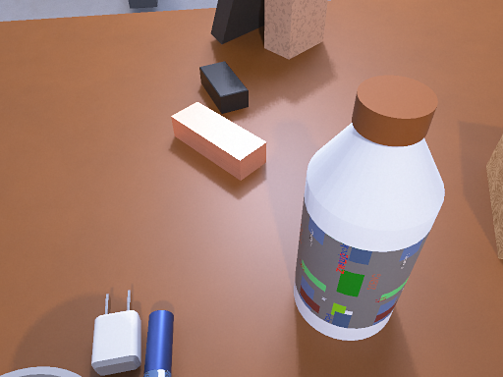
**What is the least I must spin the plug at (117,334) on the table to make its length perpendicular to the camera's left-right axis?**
~10 deg

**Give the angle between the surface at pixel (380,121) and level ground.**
~90 deg

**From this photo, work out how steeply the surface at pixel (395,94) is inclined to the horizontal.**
~0 deg

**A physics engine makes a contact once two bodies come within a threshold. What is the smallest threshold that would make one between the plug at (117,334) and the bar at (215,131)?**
~12 centimetres

